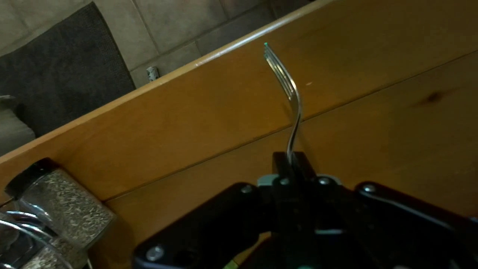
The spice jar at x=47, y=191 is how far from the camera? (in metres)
0.252m
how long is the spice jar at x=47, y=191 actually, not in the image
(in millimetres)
88mm
